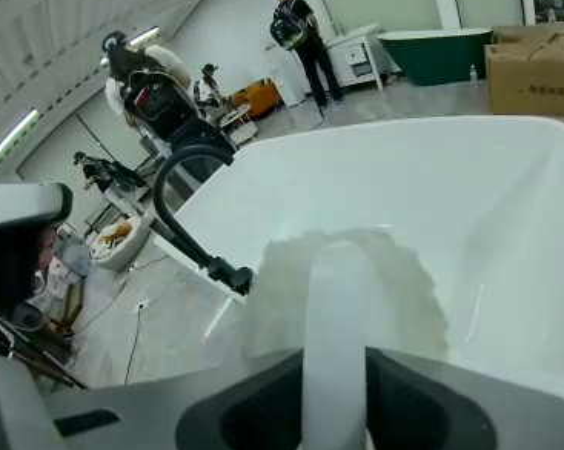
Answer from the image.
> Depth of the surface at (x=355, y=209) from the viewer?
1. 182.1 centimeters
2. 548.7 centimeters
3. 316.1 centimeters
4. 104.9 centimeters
4. 104.9 centimeters
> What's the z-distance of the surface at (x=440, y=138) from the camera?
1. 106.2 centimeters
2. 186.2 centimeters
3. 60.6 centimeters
3. 60.6 centimeters
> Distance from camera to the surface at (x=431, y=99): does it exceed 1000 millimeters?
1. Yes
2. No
1. Yes
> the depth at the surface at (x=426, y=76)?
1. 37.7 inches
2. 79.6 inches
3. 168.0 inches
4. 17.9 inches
2. 79.6 inches
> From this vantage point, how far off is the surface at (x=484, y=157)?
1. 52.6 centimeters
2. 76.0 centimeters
1. 52.6 centimeters
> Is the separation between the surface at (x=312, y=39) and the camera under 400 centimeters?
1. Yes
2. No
1. Yes
